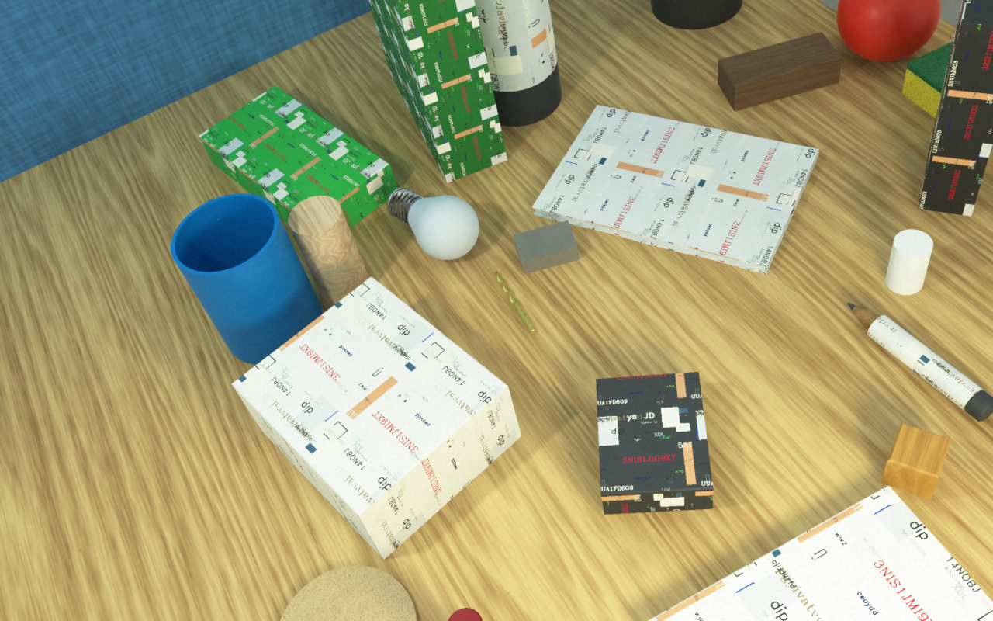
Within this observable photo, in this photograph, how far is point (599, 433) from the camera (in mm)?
649

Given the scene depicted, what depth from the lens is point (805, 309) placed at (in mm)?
719

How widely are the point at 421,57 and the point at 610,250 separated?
210 millimetres

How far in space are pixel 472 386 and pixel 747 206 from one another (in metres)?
0.28

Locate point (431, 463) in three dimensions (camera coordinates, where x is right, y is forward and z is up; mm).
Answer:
(-41, 627, -97)

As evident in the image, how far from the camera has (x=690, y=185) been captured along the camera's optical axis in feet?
2.63

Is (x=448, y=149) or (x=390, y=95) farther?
(x=390, y=95)

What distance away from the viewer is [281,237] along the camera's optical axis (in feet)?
2.34

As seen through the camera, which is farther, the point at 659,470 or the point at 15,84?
the point at 15,84

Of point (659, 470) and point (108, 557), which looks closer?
point (659, 470)

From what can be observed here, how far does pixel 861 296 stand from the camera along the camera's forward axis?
71.8cm

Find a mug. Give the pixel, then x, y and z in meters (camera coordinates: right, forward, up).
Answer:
(252, 288), at (-0.174, 0.705, 0.016)

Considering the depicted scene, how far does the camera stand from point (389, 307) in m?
0.70

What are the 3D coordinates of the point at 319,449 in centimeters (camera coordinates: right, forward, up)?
(-11.3, 63.4, -8.9)

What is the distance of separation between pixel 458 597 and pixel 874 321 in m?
0.34

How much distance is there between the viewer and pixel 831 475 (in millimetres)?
634

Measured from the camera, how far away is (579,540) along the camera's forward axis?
0.64m

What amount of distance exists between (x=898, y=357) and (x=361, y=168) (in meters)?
0.45
